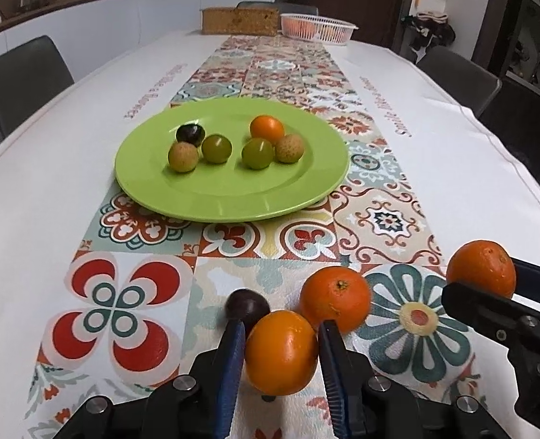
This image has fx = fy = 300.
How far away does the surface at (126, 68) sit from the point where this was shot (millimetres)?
558
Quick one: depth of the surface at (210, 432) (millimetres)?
60
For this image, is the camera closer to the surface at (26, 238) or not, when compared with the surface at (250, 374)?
no
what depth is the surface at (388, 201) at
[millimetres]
258
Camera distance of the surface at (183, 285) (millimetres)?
181
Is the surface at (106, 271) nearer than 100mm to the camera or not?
no
